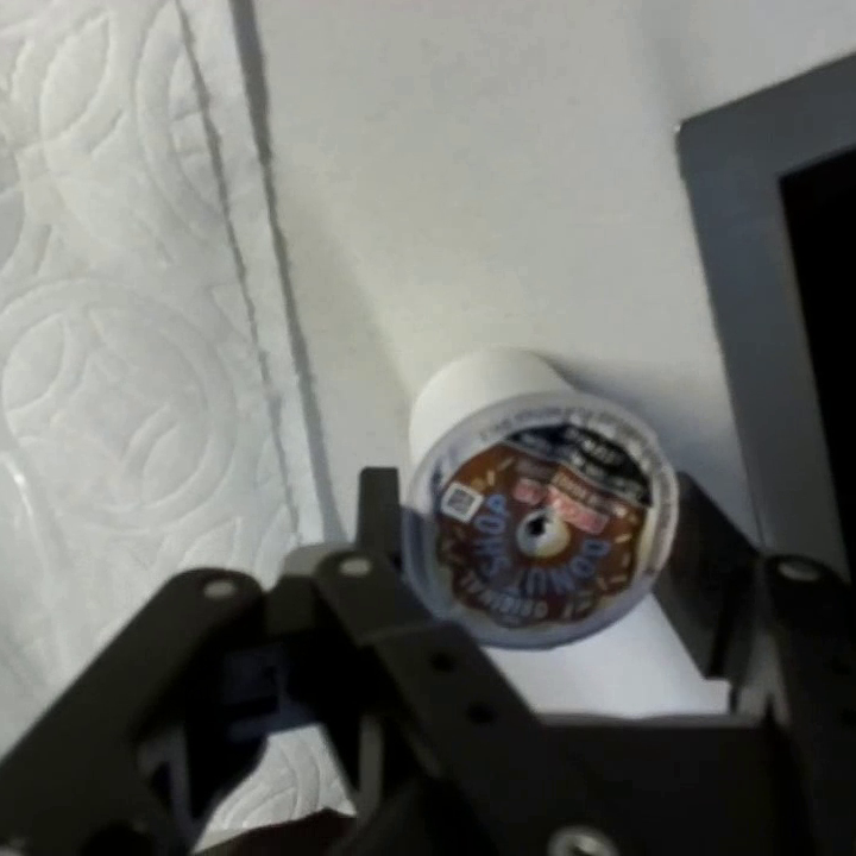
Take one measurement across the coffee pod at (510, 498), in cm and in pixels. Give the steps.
True span: about 4.7 cm
Edge pixels: (405, 491), (677, 510)
Span in pixels = sqrt((677 - 405)^2 + (510 - 491)^2) = 273 px
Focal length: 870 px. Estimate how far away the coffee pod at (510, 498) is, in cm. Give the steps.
Depth = focal length * true span / span in pixels = 870 * 4.7 / 273 = 15.0 cm
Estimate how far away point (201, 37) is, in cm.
16.1
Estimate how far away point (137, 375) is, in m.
0.187
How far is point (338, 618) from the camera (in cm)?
11.3
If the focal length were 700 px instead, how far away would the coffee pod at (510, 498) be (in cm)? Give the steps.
Depth = focal length * true span / span in pixels = 700 * 4.7 / 273 = 12.1 cm
